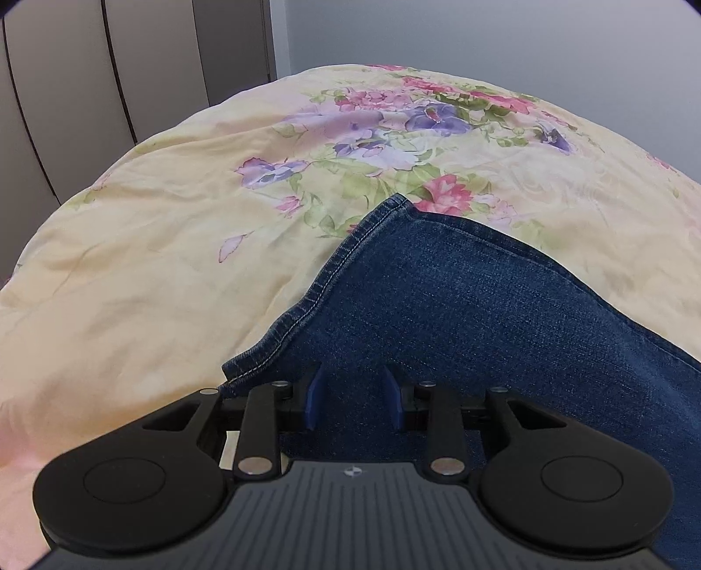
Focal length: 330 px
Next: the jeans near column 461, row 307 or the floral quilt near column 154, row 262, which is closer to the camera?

the jeans

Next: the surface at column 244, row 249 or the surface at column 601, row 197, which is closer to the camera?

the surface at column 244, row 249

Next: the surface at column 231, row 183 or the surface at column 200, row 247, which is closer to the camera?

the surface at column 200, row 247

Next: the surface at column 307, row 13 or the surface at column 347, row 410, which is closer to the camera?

the surface at column 347, row 410

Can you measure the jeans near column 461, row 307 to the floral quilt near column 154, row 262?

7.8 in

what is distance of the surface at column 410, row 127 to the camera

14.1 in

